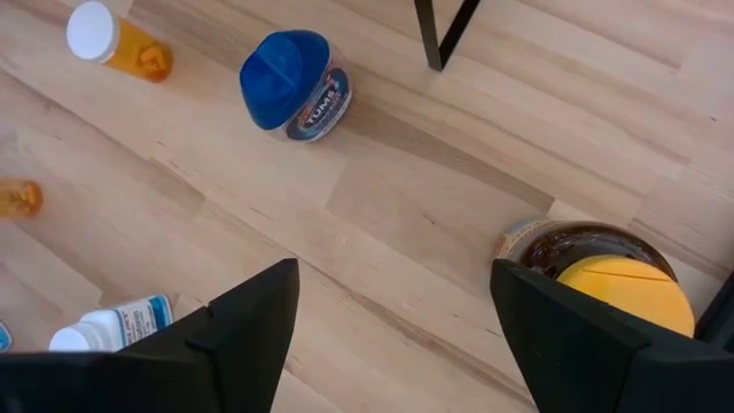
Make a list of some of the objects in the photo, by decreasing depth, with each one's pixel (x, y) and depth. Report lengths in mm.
white pill bottle: [116, 328], 292 mm
orange pill bottle: [94, 33], 284 mm
black metal stand: [438, 54], 256 mm
brown jar yellow lid: [637, 288], 141 mm

